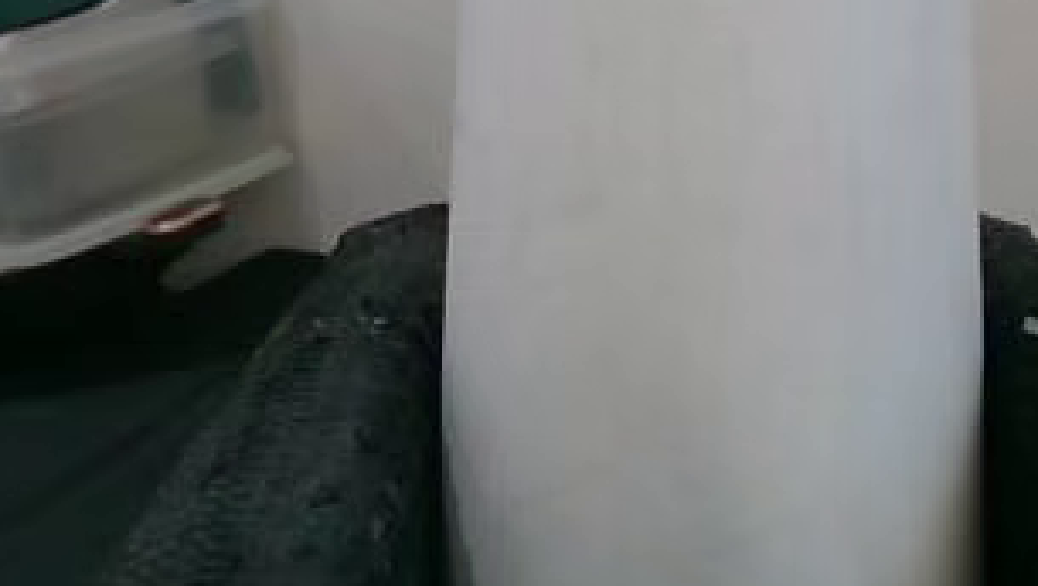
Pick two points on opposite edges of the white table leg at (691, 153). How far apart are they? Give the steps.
Real size ≈ 2.8 cm
Opposite edges: (454, 156), (975, 150)
Size in the image = √((975 - 454)² + (156 - 150)²) = 521 px
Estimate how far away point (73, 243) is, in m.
0.84
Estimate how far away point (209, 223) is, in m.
0.89
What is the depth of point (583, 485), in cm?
6.8
